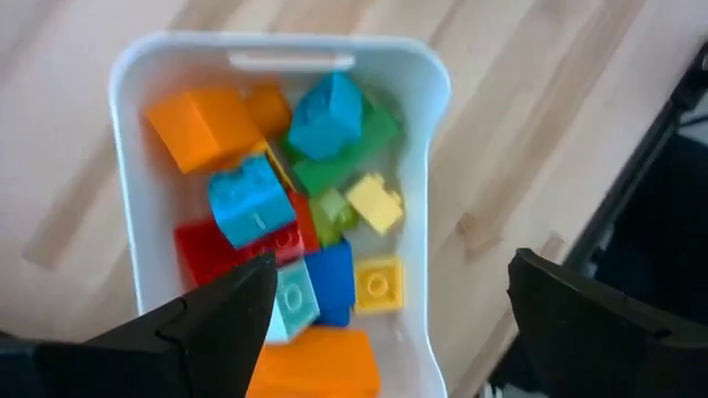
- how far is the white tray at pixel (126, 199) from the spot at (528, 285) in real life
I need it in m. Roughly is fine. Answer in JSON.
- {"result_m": 0.14}
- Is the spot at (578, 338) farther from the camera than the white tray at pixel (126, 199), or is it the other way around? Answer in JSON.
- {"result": "white tray at pixel (126, 199)"}
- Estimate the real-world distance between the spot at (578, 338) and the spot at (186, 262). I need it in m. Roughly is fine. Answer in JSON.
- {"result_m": 0.17}
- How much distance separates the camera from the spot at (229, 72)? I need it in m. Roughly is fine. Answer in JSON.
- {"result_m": 0.16}
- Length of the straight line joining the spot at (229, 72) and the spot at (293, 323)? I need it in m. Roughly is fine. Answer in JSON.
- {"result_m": 0.13}
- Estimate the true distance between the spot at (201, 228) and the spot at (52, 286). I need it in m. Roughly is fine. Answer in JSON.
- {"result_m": 0.11}
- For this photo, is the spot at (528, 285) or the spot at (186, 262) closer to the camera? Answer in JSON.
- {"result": "spot at (528, 285)"}
